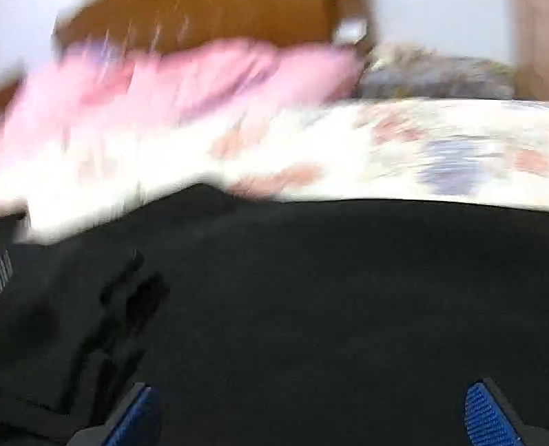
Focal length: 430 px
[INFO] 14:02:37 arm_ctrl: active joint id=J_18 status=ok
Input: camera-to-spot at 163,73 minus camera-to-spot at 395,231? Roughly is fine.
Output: about 52 inches
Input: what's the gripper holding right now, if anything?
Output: It doesn't look to be holding anything; the fingers are apart.
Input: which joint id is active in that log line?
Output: The active joint id is J_18.
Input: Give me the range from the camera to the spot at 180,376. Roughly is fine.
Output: about 9 inches
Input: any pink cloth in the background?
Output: Yes, on the bed.
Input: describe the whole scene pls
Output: Black fabric fills most of the foreground, with a rumpled fold on the left. Behind it is a bed with a white floral sheet, a pink bundle of cloth and a brown headboard, all blurry. Two blue gripper tips show at the bottom edge.
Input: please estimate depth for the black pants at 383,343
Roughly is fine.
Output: about 8 inches
